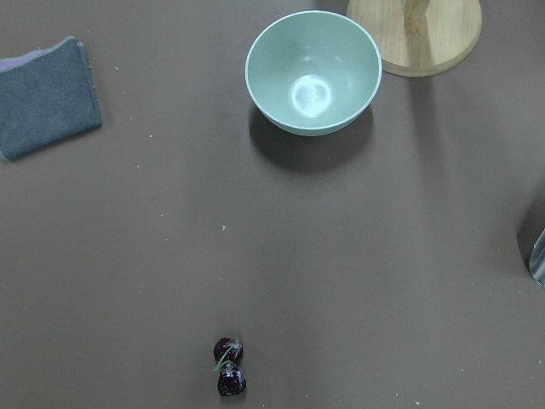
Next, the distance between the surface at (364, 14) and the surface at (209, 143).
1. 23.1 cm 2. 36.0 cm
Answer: 1
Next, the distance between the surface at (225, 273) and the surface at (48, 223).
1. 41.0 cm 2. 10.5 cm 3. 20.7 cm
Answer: 3
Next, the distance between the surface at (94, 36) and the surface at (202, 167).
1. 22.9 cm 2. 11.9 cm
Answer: 1
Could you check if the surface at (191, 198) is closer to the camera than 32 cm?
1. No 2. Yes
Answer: 1
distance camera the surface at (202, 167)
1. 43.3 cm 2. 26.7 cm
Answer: 1
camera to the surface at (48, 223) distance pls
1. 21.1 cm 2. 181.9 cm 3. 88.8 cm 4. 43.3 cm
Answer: 4
